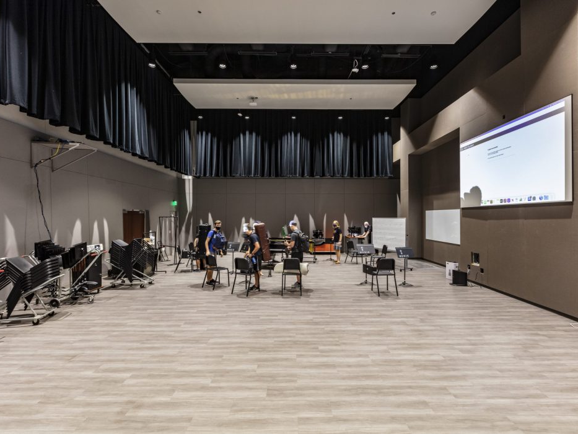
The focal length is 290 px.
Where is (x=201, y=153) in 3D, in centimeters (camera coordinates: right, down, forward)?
(-404, -292, 1335)

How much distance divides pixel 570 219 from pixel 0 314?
907cm

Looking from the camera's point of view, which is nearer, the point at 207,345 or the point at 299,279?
the point at 207,345

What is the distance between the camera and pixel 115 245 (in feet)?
22.6

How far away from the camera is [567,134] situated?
177 inches

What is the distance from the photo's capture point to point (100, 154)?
8071 mm

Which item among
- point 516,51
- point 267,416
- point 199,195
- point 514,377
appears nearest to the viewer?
point 267,416

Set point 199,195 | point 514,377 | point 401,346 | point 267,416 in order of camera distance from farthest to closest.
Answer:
point 199,195 → point 401,346 → point 514,377 → point 267,416

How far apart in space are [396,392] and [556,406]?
131 cm

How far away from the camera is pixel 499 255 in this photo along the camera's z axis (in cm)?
614

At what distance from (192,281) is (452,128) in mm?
8243

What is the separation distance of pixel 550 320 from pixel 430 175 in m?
6.80

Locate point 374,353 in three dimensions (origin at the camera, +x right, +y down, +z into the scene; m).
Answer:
(1.03, 1.63, 3.44)

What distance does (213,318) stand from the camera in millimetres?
4731

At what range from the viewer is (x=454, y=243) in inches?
344

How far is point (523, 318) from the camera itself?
4.60m

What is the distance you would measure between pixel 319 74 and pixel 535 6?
19.6 ft

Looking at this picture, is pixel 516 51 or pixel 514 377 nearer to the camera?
pixel 514 377

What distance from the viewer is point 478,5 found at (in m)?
5.88

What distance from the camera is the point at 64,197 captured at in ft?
22.0

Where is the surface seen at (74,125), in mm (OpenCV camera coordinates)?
(-3898, -1663, 5322)

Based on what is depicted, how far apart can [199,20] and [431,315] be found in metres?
7.67
